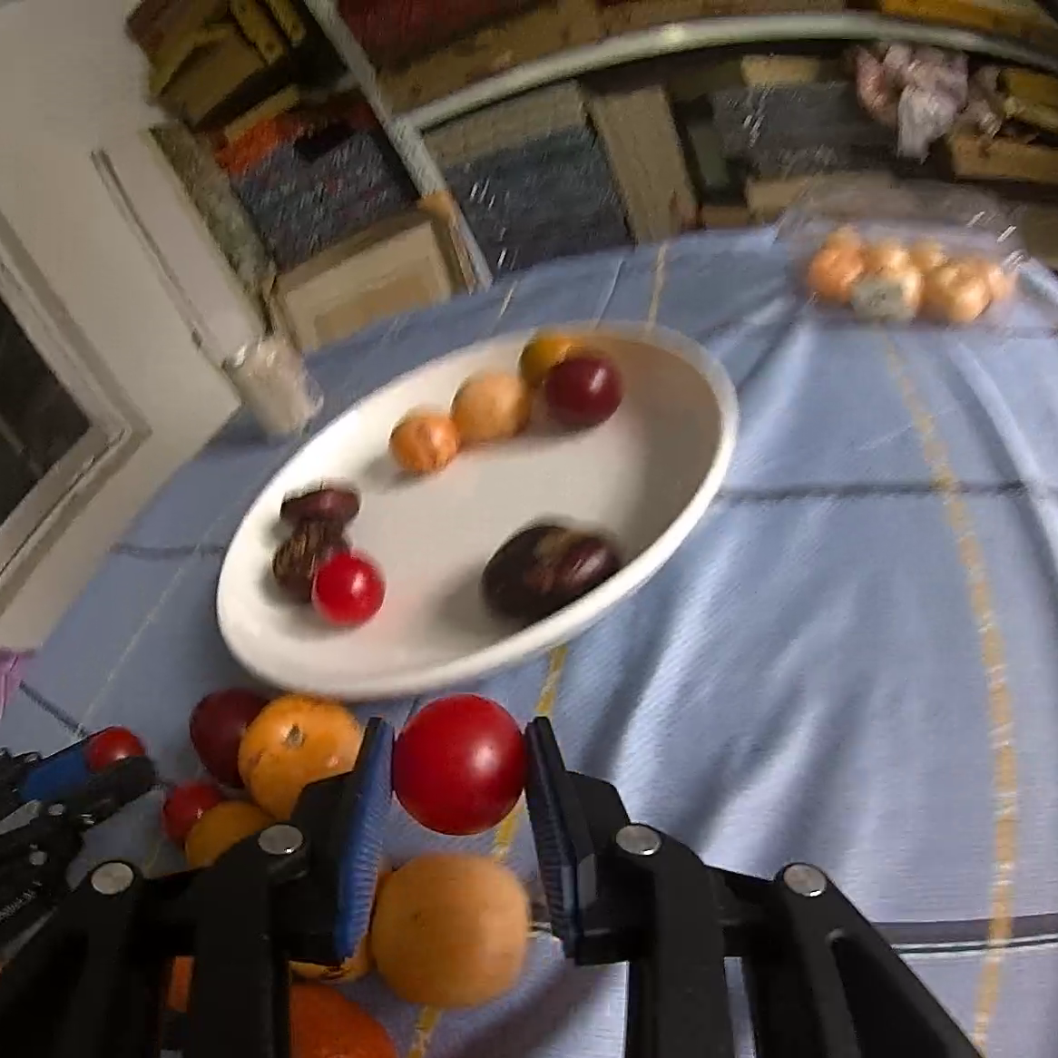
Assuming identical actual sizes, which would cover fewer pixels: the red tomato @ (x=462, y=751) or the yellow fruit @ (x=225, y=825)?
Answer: the yellow fruit
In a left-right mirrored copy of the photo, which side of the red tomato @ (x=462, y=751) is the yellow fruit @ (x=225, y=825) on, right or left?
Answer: right
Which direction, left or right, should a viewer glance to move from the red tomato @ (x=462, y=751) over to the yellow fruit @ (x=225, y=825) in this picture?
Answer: left
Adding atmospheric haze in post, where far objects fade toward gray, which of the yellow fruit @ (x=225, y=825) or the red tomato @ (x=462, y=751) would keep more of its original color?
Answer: the red tomato
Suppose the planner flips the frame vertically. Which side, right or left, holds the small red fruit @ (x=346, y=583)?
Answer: left
